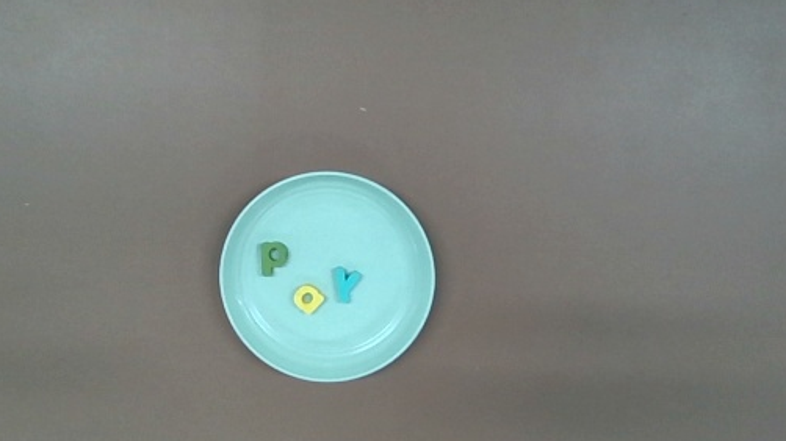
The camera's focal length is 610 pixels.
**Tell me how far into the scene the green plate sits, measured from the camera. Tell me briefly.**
0.590 m, roughly.

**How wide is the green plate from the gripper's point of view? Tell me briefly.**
About 0.200 m across.

